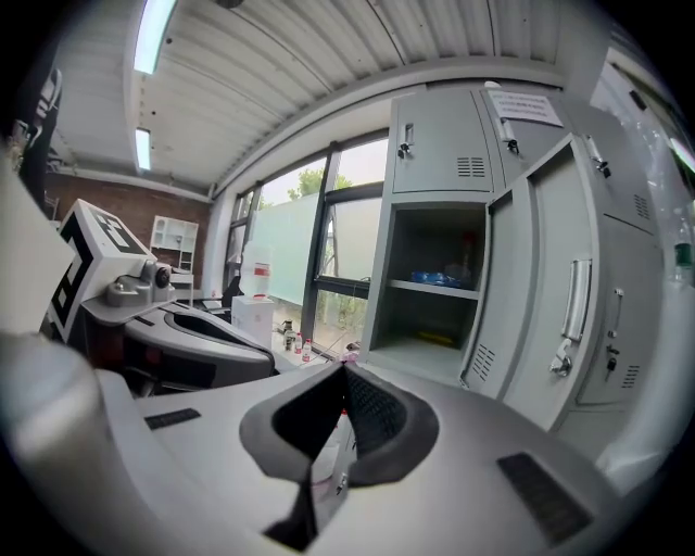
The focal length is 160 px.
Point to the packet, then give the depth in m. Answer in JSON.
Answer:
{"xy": [440, 279], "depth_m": 0.420}

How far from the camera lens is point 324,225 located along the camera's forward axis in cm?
153.9

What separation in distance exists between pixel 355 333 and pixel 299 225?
132.6cm

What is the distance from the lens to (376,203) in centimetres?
131.7

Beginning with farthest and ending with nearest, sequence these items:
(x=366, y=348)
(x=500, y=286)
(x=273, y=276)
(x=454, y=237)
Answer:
(x=273, y=276) > (x=454, y=237) > (x=366, y=348) > (x=500, y=286)

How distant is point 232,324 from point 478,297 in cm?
167.6

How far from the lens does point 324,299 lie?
1.615 m

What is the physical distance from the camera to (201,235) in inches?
119.46

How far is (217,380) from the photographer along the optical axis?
0.247 ft

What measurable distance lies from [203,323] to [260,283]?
1305mm

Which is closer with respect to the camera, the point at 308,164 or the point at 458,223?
the point at 458,223

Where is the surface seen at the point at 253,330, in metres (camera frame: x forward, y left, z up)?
(1.218, 0.771, -0.422)

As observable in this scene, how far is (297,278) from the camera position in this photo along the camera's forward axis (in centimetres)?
178.9

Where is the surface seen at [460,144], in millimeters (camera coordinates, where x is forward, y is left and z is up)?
(311, -305, 361)

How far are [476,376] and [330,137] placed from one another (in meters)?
2.104

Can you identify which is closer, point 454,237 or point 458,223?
point 458,223

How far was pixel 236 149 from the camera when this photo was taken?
6.064ft

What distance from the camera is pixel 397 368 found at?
38.6 cm
